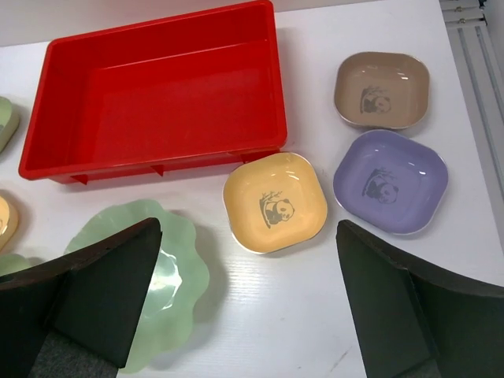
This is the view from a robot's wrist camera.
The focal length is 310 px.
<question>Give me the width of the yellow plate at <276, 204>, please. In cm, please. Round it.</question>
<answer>14</answer>
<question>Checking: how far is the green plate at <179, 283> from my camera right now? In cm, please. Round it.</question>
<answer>47</answer>
